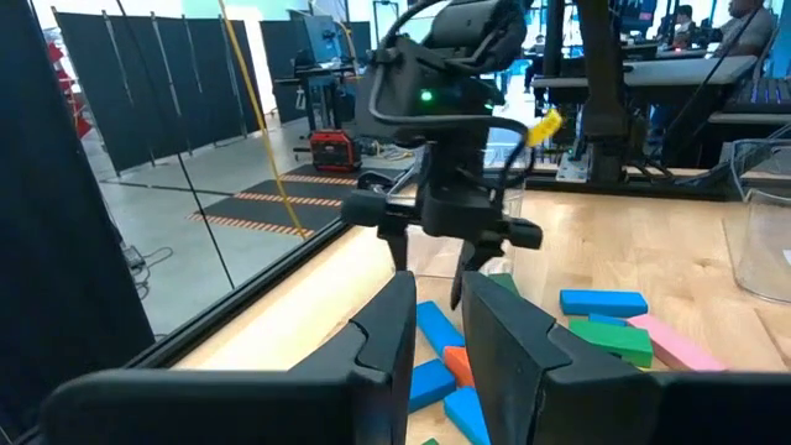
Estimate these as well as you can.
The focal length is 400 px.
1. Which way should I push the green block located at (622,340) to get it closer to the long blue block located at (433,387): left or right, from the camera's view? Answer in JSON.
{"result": "left"}
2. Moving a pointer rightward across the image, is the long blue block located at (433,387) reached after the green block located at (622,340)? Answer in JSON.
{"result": "no"}
